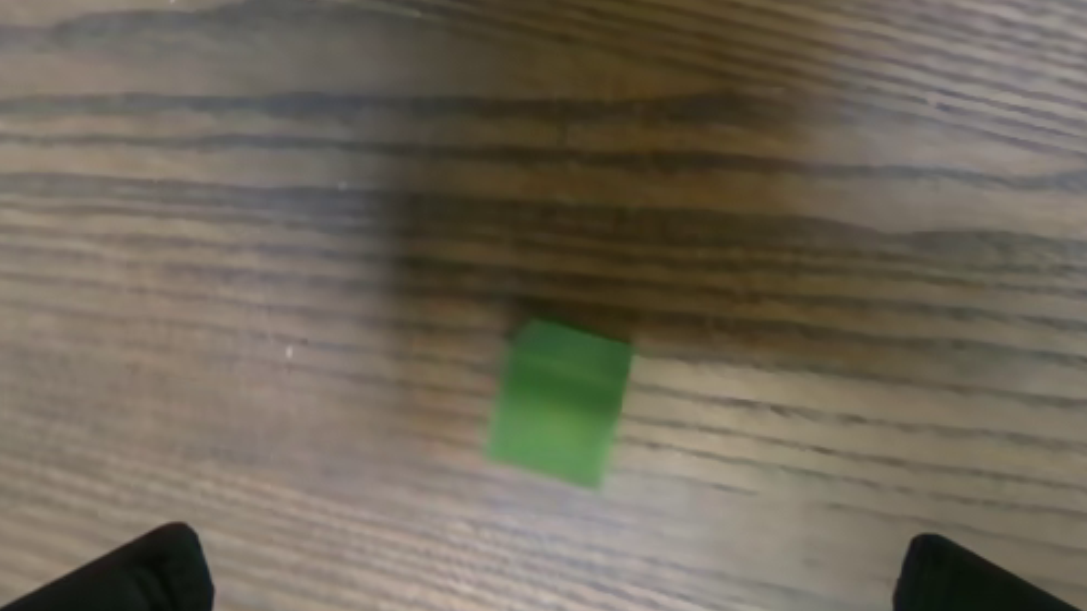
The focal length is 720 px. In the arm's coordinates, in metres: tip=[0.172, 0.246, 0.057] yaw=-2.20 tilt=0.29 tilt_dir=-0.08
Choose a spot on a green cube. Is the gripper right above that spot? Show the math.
Green cube: pixel (562, 404)
Going straight down, the gripper lands at: (591, 440)
Offset right in the picture ≈ -0.006 m
Offset up in the picture ≈ 0.008 m
Picture right, in the arm's axes = (cos(yaw), sin(yaw)) = (cos(-2.20), sin(-2.20)) = (-0.589, -0.808)
Picture up, in the arm's axes = (-sin(yaw), cos(yaw)) = (0.808, -0.589)
Move = offset right · picture right + offset up · picture up = -0.006 · (-0.589, -0.808) + 0.008 · (0.808, -0.589) = (0.010, 0.000) m
New position = tip + move = (0.172, 0.246) + (0.010, 0.000) = (0.182, 0.246) m
Length of the move = √(0.010² + 0.000²) = 0.010 m
Lined up (within 0.02 m)? 0.010 < 0.02, so yes
